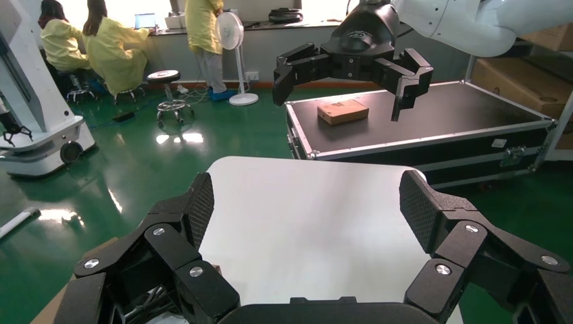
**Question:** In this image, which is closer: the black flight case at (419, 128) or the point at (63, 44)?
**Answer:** Of the two, the black flight case at (419, 128) and the point at (63, 44), the one nearest the camera is the black flight case at (419, 128).

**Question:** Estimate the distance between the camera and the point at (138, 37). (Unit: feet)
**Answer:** Looking through the camera, the point at (138, 37) is about 11.2 ft away.

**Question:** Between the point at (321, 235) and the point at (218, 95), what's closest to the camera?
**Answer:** Comparing how far the point at (321, 235) and the point at (218, 95) are from the camera, the nearer is the point at (321, 235).

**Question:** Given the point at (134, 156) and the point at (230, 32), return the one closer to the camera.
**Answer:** Of the point at (230, 32) and the point at (134, 156), the one nearer the lens is the point at (134, 156).

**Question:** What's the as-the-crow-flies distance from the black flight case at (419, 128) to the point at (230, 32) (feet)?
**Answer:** In the real scene, the black flight case at (419, 128) and the point at (230, 32) are separated by 7.7 ft, point to point.

